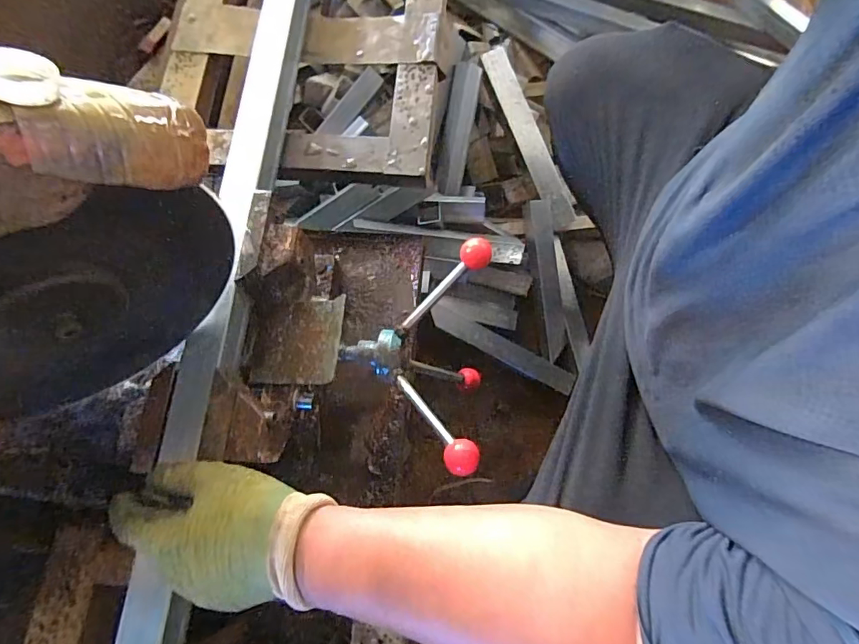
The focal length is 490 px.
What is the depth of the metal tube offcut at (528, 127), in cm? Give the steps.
Edge pixels: (488, 49), (569, 227)
True size ~ 37.7 cm
Apparent size = sqrt((569 - 488)**2 + (227 - 49)**2) = 196 px
Depth = focal length * true size / apparent size = 490 * 37.7 / 196 = 94.2 cm
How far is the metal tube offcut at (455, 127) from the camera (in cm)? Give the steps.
Edge pixels: (471, 58), (444, 195)
True size ~ 27.3 cm
Apparent size = sqrt((471 - 444)**2 + (195 - 58)**2) = 140 px
Depth = focal length * true size / apparent size = 490 * 27.3 / 140 = 95.5 cm
